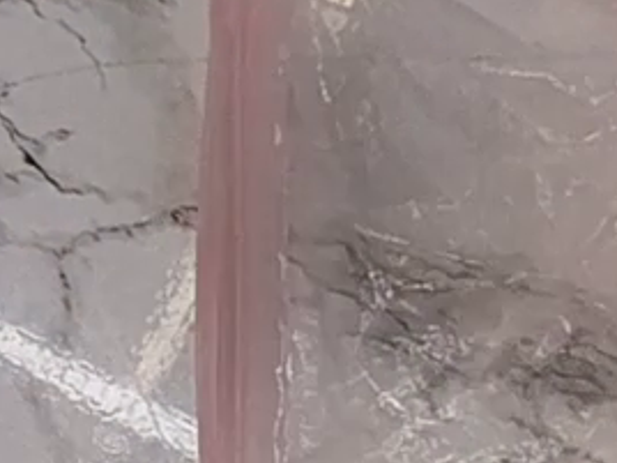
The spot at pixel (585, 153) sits 18 cm from the camera.
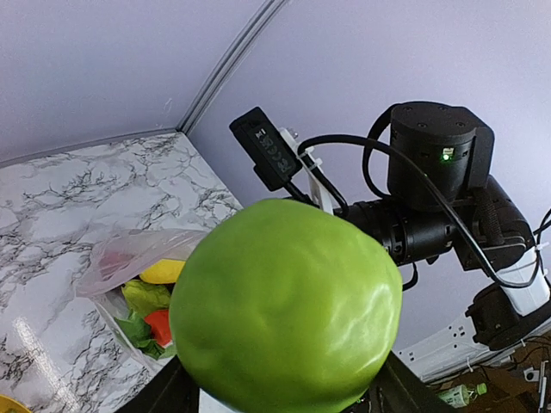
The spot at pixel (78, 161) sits 48 cm from the camera.
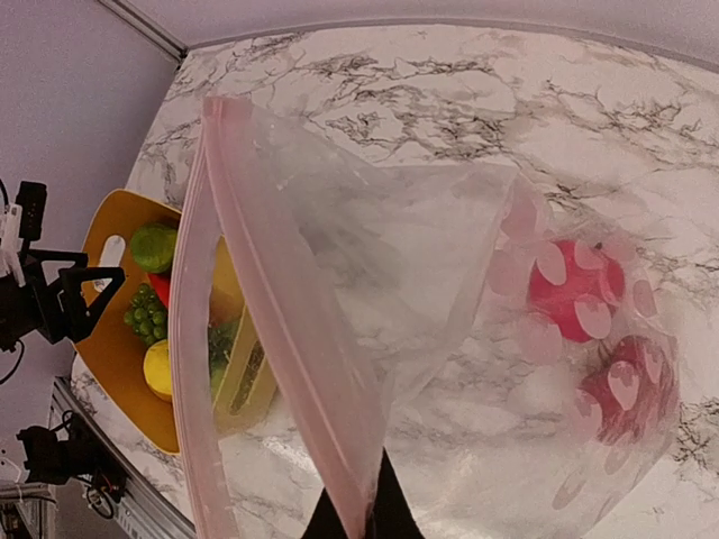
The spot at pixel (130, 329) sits 47 cm from the camera.
